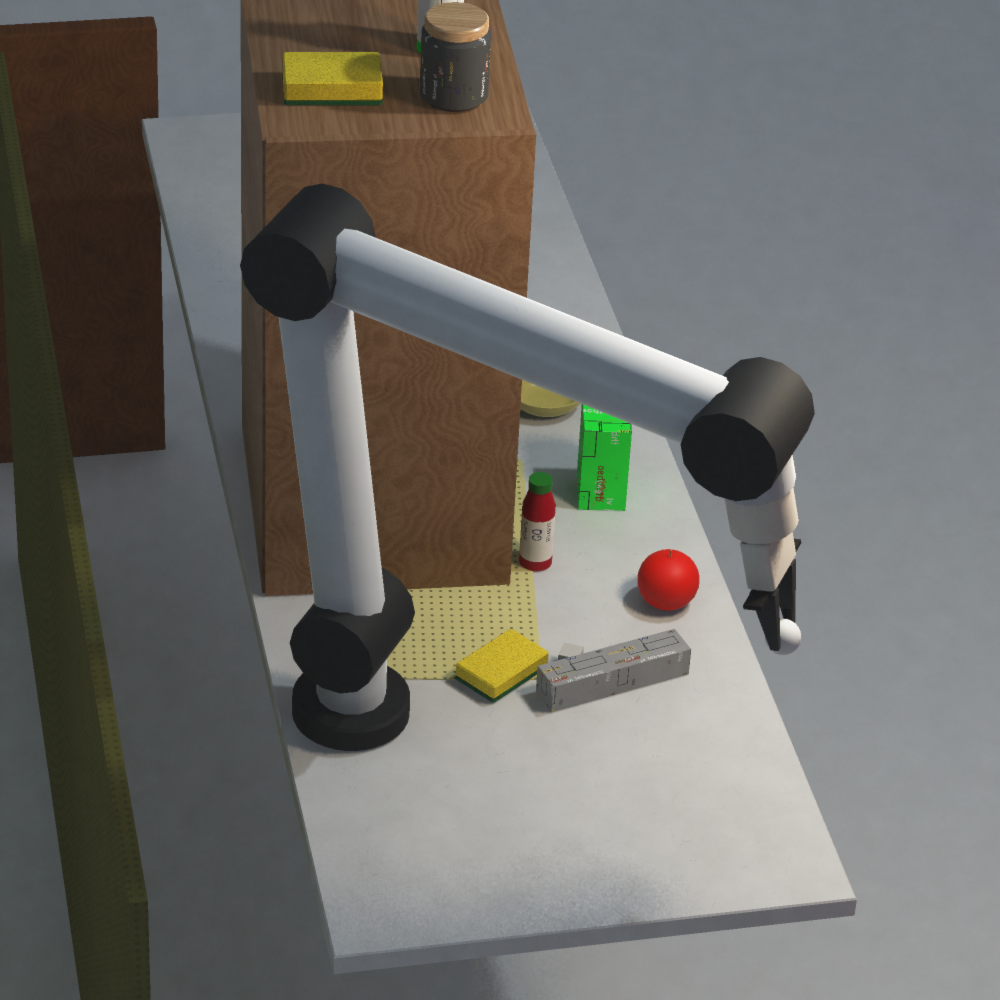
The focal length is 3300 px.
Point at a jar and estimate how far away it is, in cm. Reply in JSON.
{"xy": [455, 57], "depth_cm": 378.0}
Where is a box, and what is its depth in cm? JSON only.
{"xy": [603, 461], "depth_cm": 427.6}
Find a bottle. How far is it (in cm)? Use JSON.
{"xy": [537, 524], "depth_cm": 416.5}
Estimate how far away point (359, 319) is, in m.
3.914
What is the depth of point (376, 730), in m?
3.904
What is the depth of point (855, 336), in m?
6.203
